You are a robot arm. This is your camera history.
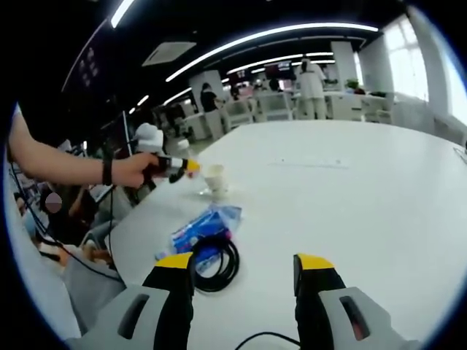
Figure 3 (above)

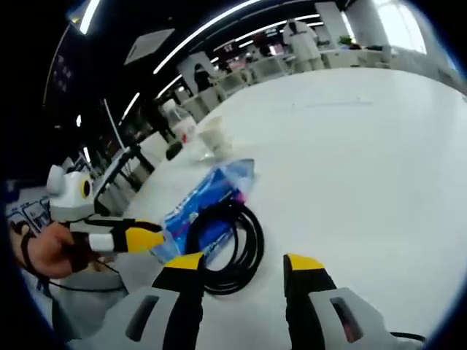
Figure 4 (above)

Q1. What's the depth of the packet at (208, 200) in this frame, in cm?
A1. 22.6cm

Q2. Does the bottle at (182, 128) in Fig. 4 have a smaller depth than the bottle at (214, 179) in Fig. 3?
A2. yes

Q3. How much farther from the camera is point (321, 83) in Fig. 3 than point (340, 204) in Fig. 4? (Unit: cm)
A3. 176.9cm

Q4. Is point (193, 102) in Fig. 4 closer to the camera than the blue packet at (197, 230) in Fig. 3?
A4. no

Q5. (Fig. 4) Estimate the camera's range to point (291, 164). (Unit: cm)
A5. 23.4cm

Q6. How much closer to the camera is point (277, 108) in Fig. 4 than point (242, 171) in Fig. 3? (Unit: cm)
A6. 11.6cm

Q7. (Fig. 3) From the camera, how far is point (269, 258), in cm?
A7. 25.2cm

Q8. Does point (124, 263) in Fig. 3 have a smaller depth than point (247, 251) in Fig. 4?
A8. no

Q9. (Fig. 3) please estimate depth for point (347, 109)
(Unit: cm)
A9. 216.4cm

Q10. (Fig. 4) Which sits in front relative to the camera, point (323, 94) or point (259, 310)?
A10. point (259, 310)

